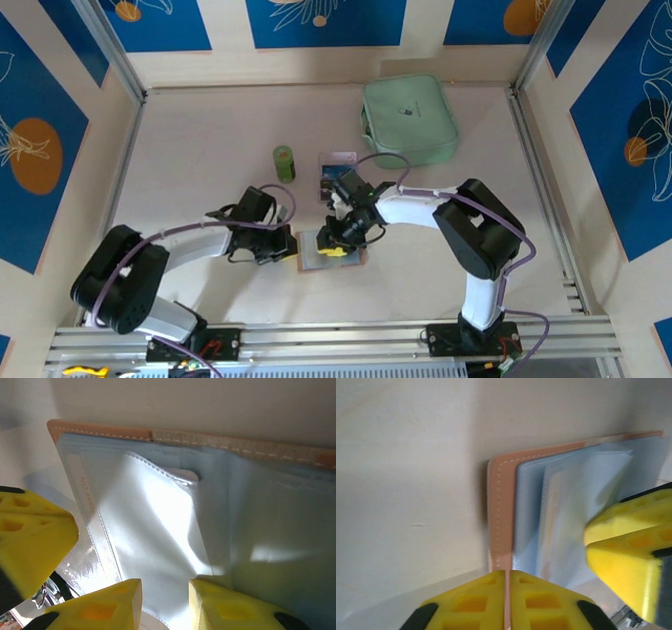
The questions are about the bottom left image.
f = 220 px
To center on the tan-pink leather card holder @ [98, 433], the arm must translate left.
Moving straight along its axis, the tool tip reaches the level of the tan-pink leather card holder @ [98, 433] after 0.02 metres.
